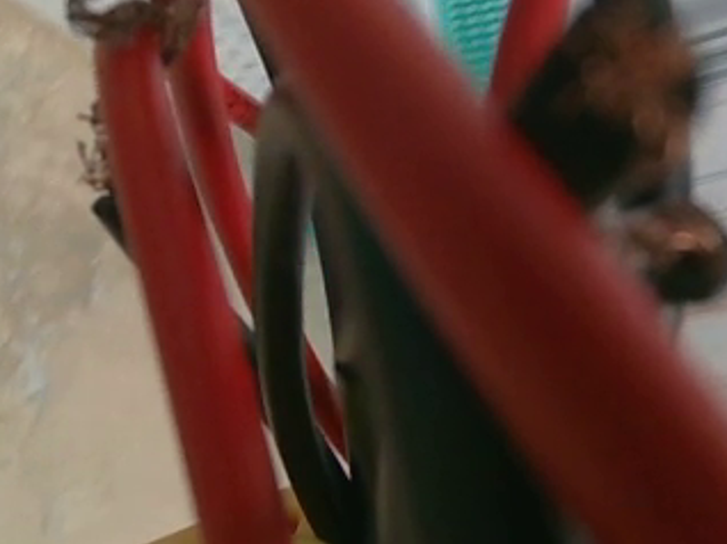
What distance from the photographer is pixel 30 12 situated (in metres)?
0.32

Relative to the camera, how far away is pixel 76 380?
0.999 feet

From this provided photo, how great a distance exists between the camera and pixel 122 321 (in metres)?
0.33

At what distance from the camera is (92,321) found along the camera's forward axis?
1.043 ft

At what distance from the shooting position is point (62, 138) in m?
0.32

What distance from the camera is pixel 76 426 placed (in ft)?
0.99

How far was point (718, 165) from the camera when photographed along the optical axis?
851 mm

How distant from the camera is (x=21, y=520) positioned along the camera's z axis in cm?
27.4

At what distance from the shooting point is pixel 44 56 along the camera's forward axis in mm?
321
